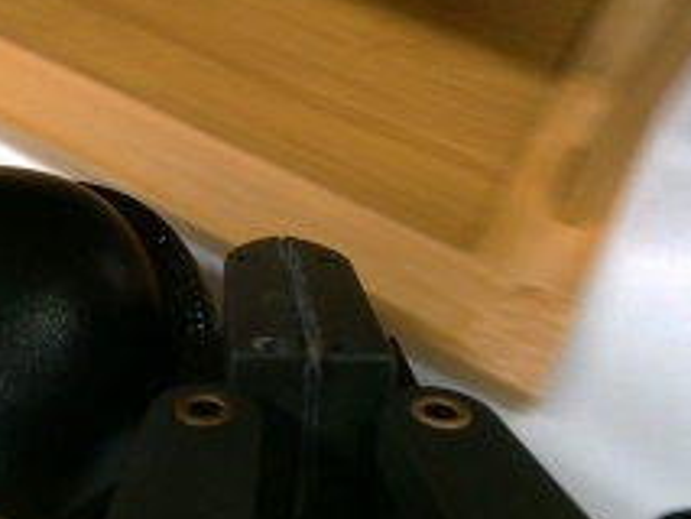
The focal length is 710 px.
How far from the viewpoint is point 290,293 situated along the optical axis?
3.50 inches

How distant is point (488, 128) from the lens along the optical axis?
0.512 ft

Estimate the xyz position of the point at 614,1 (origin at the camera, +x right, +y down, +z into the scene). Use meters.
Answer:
(0.060, -0.059, 0.174)

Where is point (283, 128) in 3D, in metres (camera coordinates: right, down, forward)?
(-0.014, -0.029, 0.153)

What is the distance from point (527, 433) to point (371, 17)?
0.099m

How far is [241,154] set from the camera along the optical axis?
0.473 feet

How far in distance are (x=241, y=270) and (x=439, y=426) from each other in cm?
3.4

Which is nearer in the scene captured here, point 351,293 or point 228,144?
point 351,293

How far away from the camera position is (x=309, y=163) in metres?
0.149

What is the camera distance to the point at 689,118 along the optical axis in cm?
16.2

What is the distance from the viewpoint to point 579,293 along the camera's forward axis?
136mm

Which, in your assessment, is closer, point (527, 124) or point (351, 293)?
point (351, 293)

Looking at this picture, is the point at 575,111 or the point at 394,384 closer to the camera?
the point at 394,384

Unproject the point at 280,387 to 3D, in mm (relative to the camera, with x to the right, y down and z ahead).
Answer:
(-7, 14, 77)

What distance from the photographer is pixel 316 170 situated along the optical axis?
0.487ft

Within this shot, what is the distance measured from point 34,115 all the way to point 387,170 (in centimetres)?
7.8

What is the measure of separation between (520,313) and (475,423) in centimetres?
6.4

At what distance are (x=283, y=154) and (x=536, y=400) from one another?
0.068 meters

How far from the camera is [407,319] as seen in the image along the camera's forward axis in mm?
131

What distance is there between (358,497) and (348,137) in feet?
0.293

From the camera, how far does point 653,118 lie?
0.157m
